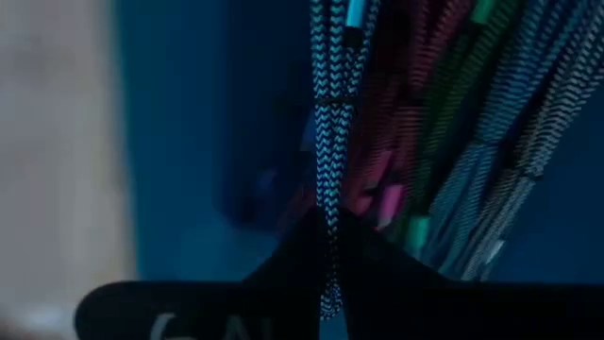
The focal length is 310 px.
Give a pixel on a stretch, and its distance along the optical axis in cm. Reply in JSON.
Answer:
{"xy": [328, 210], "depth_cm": 9.9}

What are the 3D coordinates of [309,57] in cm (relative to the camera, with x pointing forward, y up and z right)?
(14.9, 5.7, 0.2)

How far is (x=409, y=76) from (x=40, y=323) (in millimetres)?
420

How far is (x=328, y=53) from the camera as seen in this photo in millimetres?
92

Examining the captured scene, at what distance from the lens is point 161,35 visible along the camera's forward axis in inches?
6.34

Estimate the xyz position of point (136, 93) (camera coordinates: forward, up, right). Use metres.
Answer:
(0.179, 0.047, -0.099)

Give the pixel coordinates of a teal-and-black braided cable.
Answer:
(328,132)

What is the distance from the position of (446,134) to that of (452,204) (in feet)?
0.118

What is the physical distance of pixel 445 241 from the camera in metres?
0.156

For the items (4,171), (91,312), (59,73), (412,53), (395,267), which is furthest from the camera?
(4,171)

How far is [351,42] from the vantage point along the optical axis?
0.091 meters

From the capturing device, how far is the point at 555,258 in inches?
6.15

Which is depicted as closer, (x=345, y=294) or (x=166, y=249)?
(x=345, y=294)

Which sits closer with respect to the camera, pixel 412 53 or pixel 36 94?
pixel 412 53

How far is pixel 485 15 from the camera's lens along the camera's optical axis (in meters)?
0.114

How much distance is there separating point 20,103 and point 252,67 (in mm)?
163

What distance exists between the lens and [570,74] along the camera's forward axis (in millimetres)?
121

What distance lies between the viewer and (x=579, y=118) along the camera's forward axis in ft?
0.426

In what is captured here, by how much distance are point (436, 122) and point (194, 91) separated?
5.01 inches
